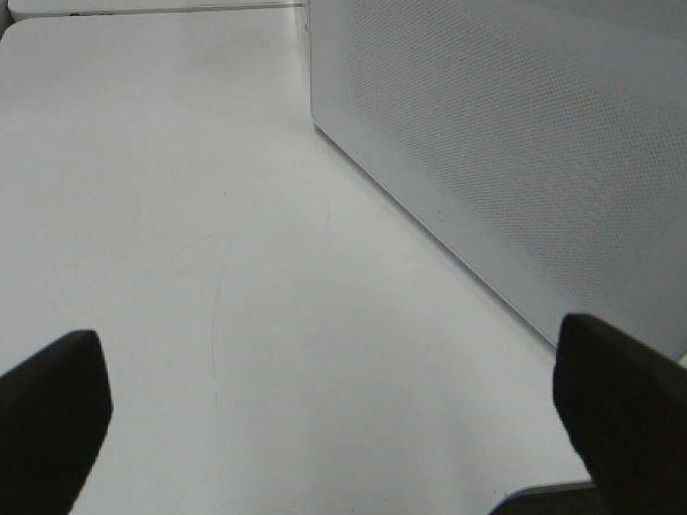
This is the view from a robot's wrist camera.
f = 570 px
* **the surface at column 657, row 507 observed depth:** 9 centimeters
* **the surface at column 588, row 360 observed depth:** 11 centimeters
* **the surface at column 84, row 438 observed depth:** 11 centimeters
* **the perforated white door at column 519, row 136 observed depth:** 33 centimeters
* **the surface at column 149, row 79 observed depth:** 59 centimeters
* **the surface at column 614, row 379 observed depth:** 10 centimeters
